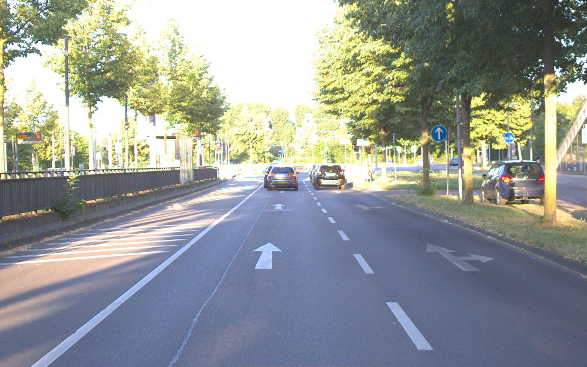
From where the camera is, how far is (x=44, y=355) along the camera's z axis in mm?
8689

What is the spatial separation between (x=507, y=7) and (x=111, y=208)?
547 inches

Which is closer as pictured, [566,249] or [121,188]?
[566,249]

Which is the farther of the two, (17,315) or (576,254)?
(576,254)

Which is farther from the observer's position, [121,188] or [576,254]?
[121,188]

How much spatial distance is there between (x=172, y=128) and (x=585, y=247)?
121 ft

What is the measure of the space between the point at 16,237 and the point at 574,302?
11790 millimetres

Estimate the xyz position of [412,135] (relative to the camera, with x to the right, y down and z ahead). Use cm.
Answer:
(805, -290, 6987)

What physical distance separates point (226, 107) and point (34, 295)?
49990 millimetres

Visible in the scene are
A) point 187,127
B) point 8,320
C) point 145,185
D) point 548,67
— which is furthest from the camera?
point 187,127

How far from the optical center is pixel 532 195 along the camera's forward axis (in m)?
36.0

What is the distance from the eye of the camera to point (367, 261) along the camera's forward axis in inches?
678

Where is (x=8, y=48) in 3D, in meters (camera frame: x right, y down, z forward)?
(-6.17, -2.84, 22.82)

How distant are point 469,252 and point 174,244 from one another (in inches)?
223

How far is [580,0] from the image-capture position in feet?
72.0

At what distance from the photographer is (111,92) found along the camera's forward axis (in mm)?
32488

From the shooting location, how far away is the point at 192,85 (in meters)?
51.3

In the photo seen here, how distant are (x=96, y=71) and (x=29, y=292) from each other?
1966 centimetres

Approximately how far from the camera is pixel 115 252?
18725mm

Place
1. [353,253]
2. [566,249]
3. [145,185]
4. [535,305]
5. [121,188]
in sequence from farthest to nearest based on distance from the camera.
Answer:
[145,185]
[121,188]
[353,253]
[566,249]
[535,305]

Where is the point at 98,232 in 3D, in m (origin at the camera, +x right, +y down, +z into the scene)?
(-4.54, 1.23, 24.71)

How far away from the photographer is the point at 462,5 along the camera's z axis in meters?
19.1

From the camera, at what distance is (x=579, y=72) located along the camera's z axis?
21.9 meters
